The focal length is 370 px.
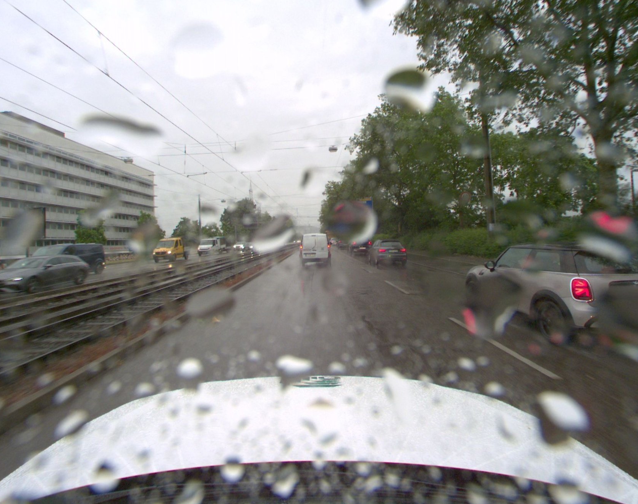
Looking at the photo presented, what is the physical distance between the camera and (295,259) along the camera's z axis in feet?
63.7

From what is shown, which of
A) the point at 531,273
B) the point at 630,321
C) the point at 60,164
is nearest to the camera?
the point at 630,321

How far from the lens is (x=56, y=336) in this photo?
7510 mm

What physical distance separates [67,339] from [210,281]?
9.00 m

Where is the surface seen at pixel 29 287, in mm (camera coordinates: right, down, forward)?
(-11092, 1313, 13843)

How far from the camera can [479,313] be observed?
24.6 ft

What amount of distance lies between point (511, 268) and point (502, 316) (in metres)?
0.86

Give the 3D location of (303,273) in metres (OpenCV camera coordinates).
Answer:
(-0.87, 1.07, 19.60)

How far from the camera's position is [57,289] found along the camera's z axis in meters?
15.1

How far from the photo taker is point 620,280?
4.71 m

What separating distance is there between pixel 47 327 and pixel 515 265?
31.9 feet

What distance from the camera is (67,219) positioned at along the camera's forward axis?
75.6 metres

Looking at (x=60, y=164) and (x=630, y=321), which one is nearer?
(x=630, y=321)

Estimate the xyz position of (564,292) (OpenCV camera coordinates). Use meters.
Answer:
(3.29, 0.53, 5.15)

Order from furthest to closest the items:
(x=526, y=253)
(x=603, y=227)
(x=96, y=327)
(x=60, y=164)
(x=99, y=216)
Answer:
(x=60, y=164)
(x=99, y=216)
(x=603, y=227)
(x=96, y=327)
(x=526, y=253)

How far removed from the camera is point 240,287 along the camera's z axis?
1194 centimetres

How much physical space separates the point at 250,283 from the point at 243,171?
10427 mm

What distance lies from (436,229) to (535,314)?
26.5m

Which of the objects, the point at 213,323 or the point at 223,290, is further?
the point at 223,290

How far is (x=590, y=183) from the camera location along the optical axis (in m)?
17.6

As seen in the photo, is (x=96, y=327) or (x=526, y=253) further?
(x=96, y=327)

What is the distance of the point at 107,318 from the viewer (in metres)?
8.90

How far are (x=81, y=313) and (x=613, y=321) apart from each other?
10720 mm
